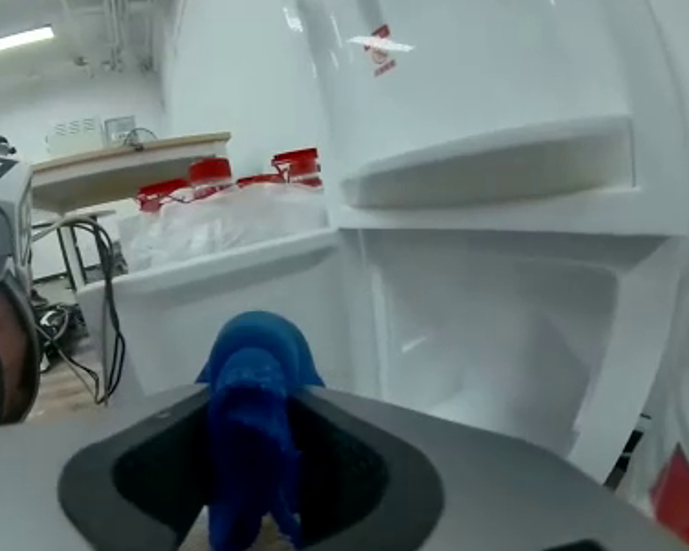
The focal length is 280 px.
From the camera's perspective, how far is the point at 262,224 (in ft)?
1.085

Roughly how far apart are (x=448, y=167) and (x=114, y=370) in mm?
318

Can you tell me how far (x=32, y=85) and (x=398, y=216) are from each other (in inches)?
207.02

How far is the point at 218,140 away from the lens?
0.936 metres

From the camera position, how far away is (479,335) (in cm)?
43.5

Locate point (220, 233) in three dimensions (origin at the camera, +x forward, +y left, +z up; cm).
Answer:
(30.4, 14.6, 5.0)

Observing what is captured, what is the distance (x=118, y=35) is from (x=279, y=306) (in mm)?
4706

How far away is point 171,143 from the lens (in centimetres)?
82.2

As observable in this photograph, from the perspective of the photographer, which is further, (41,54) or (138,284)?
(41,54)

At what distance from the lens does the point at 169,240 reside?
28.7 cm

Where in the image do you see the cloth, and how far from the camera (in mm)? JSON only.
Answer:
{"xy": [253, 416], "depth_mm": 82}

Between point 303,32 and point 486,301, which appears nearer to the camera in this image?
point 303,32

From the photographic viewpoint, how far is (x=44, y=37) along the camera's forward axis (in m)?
1.335

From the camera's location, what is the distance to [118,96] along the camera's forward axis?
8.687ft

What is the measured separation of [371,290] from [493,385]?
10.74 inches

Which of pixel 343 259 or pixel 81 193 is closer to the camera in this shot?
pixel 343 259

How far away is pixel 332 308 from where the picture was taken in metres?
0.359

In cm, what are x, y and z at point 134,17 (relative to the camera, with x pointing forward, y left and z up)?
(198.7, 247.1, 340.7)
